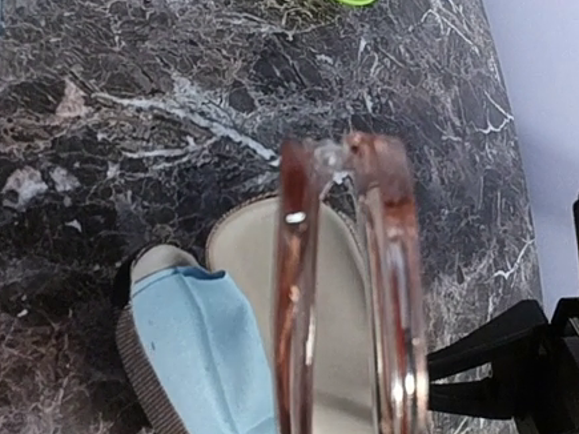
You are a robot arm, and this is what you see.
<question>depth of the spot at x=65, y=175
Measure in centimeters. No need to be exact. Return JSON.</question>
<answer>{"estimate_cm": 15}</answer>
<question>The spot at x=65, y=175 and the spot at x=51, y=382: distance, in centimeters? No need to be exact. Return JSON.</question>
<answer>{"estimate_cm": 7}</answer>
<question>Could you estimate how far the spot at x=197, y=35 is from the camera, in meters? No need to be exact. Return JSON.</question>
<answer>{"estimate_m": 0.20}</answer>
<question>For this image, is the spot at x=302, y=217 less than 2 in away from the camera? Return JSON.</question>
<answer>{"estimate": false}</answer>
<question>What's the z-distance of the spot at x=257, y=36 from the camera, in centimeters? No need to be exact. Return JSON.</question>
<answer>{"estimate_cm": 23}</answer>
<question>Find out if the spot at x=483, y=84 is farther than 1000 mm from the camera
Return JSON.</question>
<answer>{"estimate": false}</answer>
